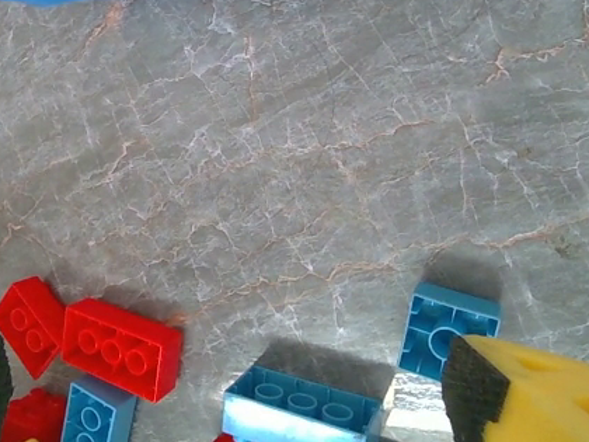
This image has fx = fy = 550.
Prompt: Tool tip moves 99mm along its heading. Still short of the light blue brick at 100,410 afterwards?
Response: Yes.

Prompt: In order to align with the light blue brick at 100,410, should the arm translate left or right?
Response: Left.

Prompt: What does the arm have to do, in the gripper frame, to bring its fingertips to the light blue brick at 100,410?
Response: Left: 66mm, then down: 178mm, then forward: 133mm.

